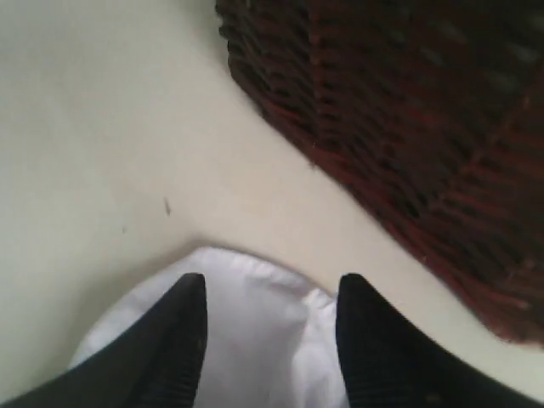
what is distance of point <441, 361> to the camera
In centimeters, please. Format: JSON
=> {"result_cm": 7.5}
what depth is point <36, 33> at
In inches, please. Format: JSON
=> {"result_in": 14.7}
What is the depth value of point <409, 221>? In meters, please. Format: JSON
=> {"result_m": 0.248}
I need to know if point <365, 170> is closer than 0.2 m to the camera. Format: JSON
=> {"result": false}
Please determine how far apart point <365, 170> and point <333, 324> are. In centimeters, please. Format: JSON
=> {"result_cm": 9.3}
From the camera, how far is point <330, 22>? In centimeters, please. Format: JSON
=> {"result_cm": 19.2}
